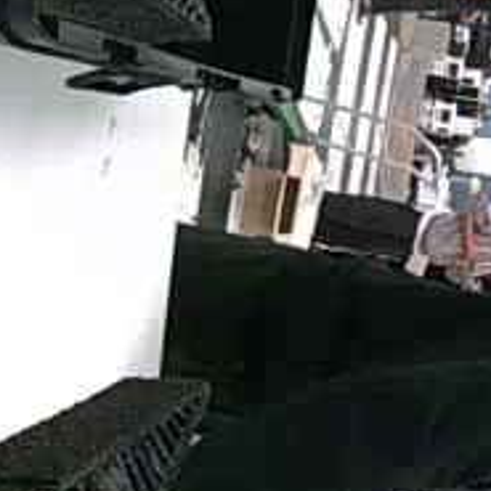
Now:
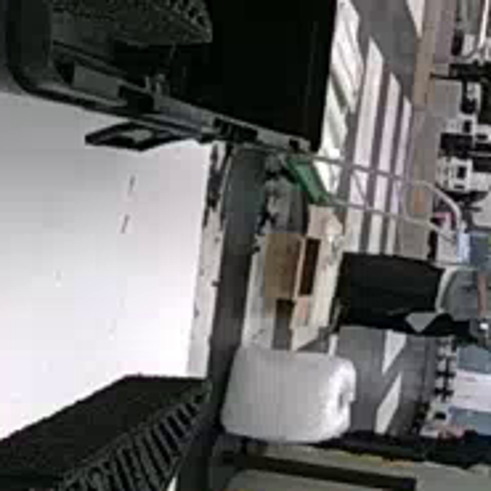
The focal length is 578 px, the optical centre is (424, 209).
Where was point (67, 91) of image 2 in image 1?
[53, 46]
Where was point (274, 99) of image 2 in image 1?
[257, 46]
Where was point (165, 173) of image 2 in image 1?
[147, 115]
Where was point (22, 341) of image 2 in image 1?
[7, 277]
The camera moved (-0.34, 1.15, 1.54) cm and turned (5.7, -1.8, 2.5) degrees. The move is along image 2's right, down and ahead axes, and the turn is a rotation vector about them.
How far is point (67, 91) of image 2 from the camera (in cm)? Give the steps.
In image 1: (53, 46)
Lens distortion: too large to triangulate
Estimated depth ≈ 23.5 cm
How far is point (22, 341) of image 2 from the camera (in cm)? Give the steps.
In image 1: (7, 277)
Lens distortion: too large to triangulate
Estimated depth ≈ 40.7 cm
